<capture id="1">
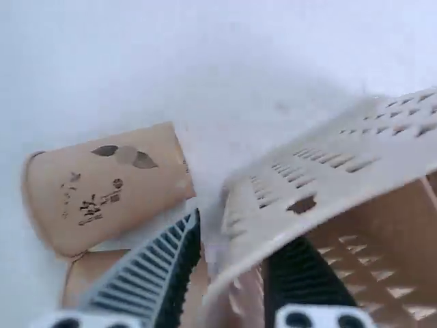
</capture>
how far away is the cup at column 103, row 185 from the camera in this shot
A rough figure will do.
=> Roughly 18 cm
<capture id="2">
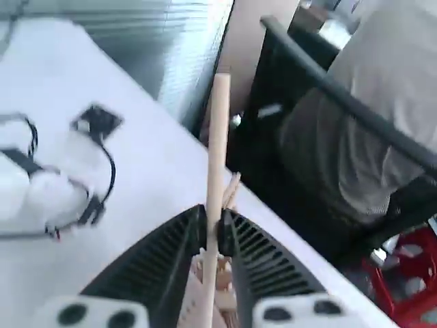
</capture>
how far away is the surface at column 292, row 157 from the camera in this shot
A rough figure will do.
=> Roughly 79 cm
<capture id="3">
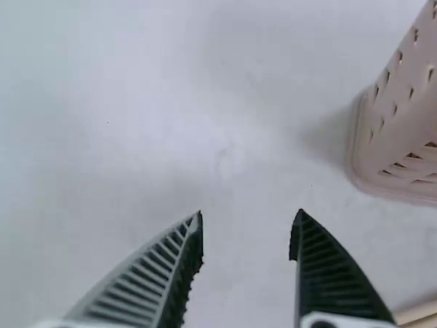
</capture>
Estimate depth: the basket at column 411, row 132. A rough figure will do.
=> Roughly 13 cm
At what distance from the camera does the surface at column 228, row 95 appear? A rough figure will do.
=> Roughly 22 cm
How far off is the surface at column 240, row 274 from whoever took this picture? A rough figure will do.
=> Roughly 19 cm
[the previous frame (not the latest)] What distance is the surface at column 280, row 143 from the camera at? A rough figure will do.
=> Roughly 81 cm
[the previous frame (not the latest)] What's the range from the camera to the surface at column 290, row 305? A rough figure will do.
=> Roughly 8 cm
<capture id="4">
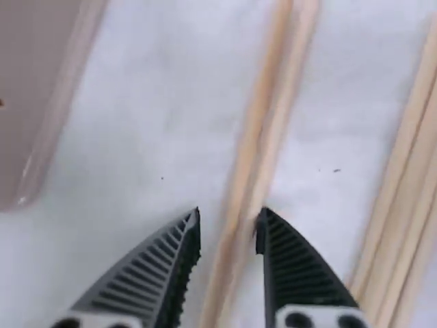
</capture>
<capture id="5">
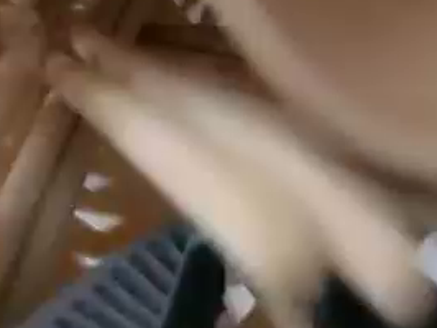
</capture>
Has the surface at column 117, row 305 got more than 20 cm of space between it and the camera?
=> No
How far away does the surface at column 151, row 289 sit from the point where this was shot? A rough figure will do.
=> Roughly 11 cm
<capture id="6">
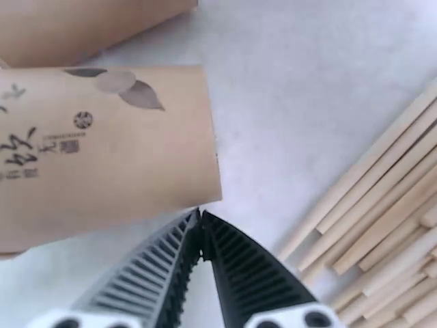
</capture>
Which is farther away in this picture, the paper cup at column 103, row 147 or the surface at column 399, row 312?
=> The surface at column 399, row 312
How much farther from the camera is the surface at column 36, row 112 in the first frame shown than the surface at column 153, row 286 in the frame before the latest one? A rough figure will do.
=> 13 cm
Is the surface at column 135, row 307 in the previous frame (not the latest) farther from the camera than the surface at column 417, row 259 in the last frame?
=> No
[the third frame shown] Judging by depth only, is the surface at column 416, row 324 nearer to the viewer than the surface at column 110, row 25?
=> Yes
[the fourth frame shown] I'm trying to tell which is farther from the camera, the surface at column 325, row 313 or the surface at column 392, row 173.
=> The surface at column 392, row 173
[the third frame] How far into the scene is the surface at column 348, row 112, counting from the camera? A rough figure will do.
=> Roughly 20 cm
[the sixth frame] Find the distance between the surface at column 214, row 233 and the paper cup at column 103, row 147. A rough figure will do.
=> Roughly 5 cm
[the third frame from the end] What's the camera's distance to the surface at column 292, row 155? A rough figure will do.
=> Roughly 13 cm
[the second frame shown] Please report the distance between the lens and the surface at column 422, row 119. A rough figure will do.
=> Roughly 60 cm
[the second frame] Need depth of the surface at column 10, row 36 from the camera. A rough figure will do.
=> Roughly 56 cm
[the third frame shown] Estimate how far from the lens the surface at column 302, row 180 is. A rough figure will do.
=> Roughly 20 cm
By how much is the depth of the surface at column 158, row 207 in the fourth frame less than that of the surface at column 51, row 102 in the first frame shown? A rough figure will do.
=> 10 cm
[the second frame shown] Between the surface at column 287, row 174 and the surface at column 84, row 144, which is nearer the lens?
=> The surface at column 84, row 144
